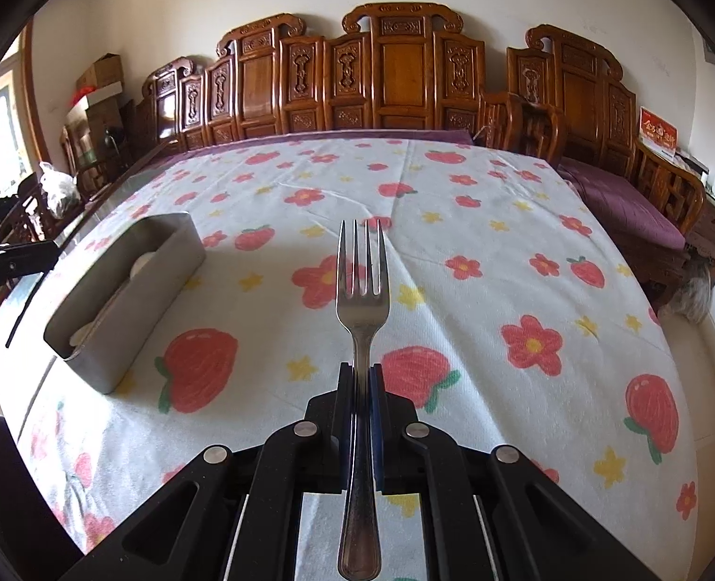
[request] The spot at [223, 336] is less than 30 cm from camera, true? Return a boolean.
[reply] true
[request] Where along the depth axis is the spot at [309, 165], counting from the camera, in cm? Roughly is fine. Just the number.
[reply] 49
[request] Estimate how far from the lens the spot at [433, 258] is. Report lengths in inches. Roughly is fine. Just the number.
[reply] 11
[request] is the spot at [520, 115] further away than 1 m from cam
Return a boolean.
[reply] false
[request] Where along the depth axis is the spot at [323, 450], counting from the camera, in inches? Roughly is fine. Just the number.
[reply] 3
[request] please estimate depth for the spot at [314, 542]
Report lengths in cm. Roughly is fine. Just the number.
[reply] 11
